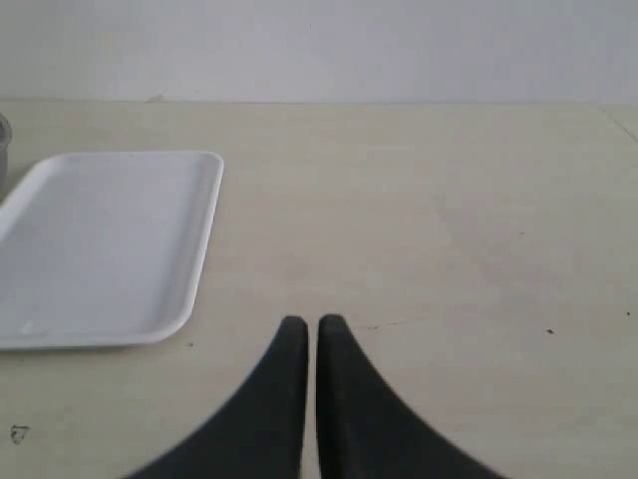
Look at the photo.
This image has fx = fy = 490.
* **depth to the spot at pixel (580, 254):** 39.8 cm
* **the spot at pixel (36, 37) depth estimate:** 61.6 cm
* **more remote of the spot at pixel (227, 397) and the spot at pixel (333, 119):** the spot at pixel (333, 119)
